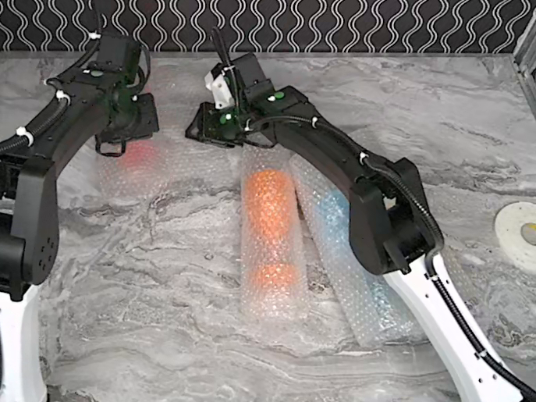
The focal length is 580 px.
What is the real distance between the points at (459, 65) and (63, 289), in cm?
89.4
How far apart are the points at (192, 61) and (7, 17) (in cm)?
38.8
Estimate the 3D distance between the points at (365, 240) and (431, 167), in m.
0.414
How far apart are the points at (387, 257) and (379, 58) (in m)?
0.627
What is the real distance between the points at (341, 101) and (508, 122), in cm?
32.3
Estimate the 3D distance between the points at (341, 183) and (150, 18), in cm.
62.7
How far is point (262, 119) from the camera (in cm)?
84.8
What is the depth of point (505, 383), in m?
0.678
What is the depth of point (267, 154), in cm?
96.8
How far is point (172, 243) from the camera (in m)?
0.962
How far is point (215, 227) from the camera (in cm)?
98.2
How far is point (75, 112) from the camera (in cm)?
66.7
